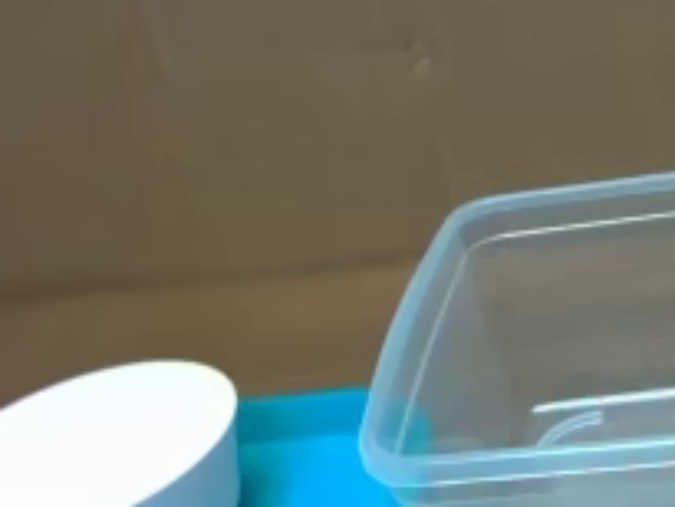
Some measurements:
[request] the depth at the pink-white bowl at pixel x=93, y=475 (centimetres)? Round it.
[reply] 46
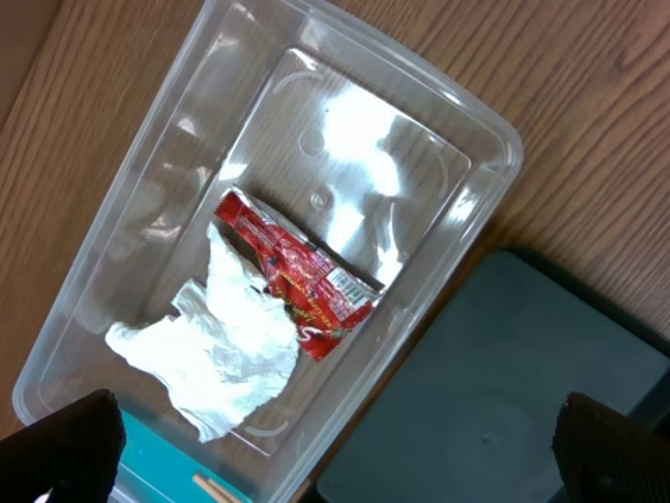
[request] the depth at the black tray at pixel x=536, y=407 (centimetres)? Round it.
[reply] 33
